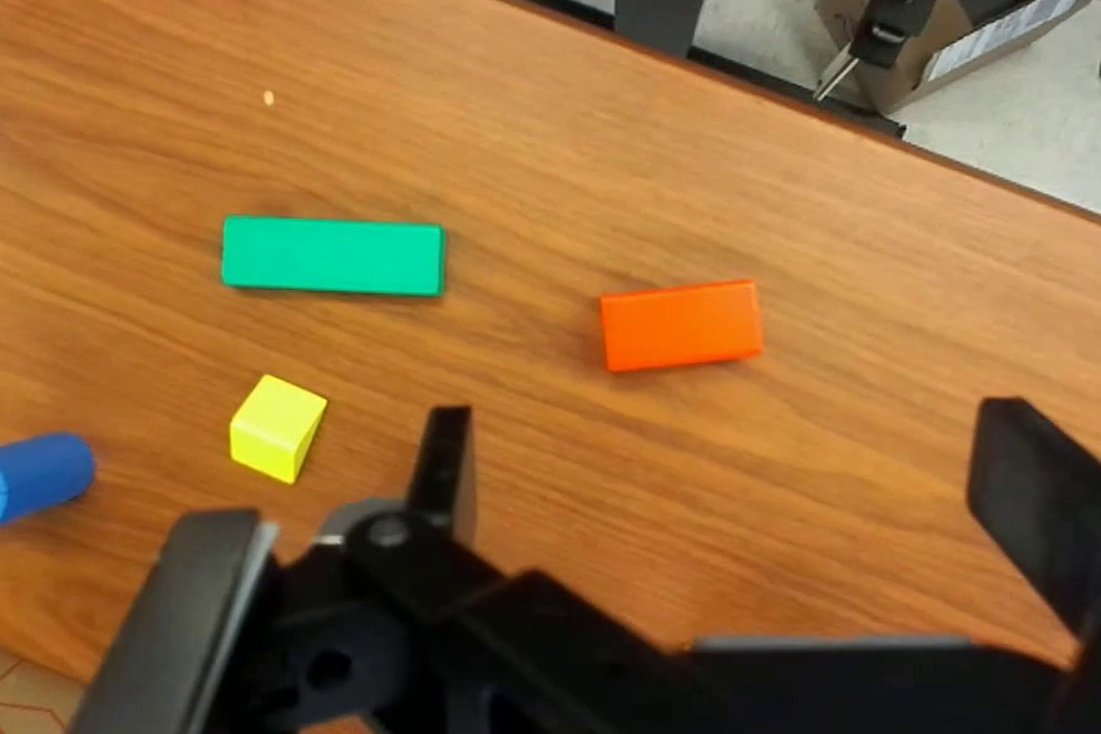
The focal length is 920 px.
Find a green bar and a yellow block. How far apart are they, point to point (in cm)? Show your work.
Green bar: pixel (317, 255), depth ≈ 37.8 cm
Yellow block: pixel (279, 415), depth ≈ 38.0 cm
Gap in the image plane ≈ 6.8 cm
Depth gap = 38.0 - 37.8 = 0.2 cm
Straight-line distance = sqrt(gap in the image plane^2 + depth gap^2) = sqrt(6.8^2 + 0.2^2) = 6.8 cm
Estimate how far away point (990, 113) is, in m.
1.143
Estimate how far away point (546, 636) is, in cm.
8.8
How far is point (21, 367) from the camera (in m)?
0.398
